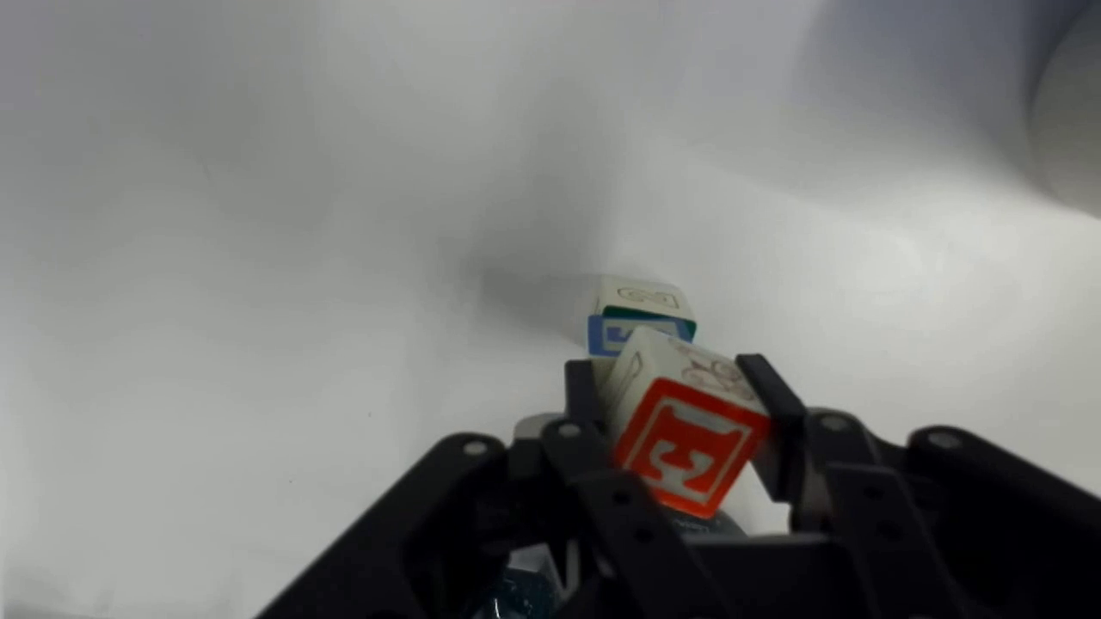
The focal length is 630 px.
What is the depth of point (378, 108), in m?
0.204
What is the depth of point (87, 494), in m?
0.267
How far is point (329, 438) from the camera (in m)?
0.253
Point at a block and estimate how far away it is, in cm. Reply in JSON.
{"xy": [689, 430], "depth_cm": 14.2}
